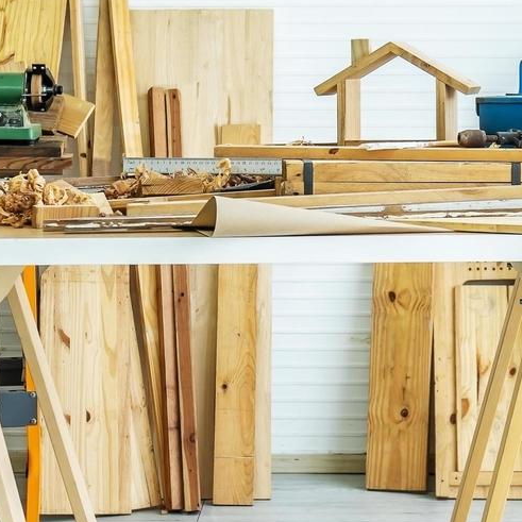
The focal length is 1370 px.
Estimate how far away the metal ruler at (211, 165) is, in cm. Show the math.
Endpoints: (122, 165), (282, 167)
Actual size: about 37.1 cm
Size in the image = sqrt((282 - 122)^2 + (167 - 165)^2) = 160 px
Depth = focal length * actual size / size in the image = 1370 * 37.1 / 160 = 317.7 cm
